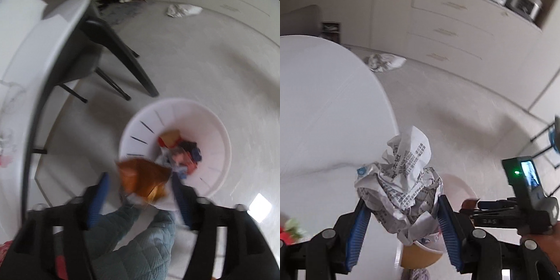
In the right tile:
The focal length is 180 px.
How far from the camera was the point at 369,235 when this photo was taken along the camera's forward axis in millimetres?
235

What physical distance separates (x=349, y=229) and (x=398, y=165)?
0.156ft

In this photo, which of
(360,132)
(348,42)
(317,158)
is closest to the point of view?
(317,158)

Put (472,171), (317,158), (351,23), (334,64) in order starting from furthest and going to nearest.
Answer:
(351,23), (472,171), (334,64), (317,158)

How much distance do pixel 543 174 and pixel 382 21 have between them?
217.1 centimetres

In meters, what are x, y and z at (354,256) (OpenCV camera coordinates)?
(-0.030, 0.054, 0.067)

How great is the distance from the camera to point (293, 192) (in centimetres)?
23.6

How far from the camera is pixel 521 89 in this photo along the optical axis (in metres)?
1.69

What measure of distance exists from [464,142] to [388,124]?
1.10m

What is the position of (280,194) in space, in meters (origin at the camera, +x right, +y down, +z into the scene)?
(-0.238, 0.088, 0.226)

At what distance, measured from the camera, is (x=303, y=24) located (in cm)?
55.2

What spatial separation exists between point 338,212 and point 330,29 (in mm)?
2209

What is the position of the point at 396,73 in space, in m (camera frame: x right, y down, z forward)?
(-0.216, -0.649, 1.660)

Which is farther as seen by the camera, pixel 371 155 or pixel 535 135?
pixel 535 135

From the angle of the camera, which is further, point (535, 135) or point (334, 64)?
point (535, 135)

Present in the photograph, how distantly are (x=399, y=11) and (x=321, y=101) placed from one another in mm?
1561

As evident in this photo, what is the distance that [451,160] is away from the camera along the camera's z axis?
1255 mm

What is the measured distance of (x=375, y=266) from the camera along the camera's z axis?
210 millimetres

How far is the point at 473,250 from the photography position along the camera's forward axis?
0.07 m

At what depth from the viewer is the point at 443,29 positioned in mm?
1463

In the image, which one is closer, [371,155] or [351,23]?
[371,155]

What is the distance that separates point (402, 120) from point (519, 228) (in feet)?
3.97

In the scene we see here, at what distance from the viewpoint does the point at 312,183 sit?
254 mm
